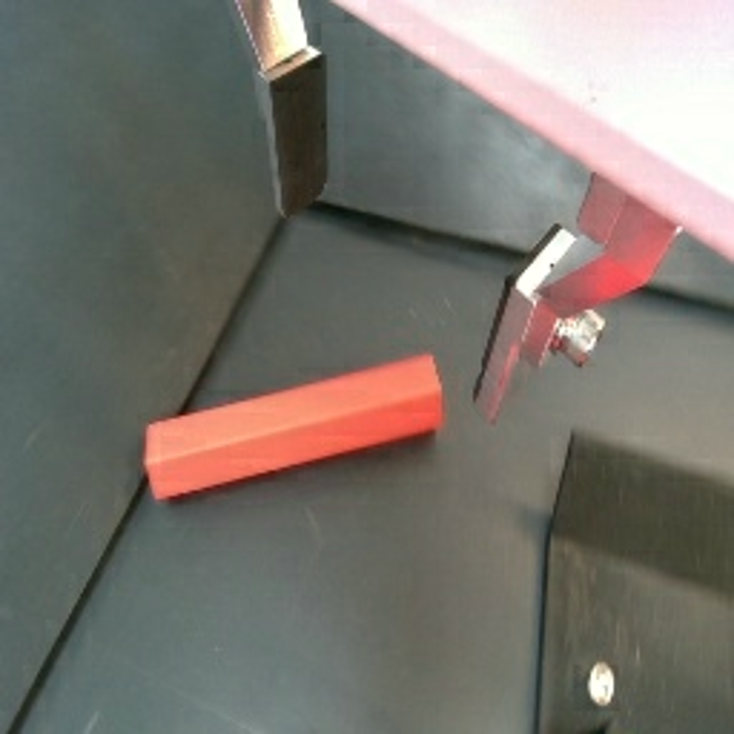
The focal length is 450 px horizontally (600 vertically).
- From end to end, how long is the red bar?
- About 147 mm.
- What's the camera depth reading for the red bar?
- About 229 mm.
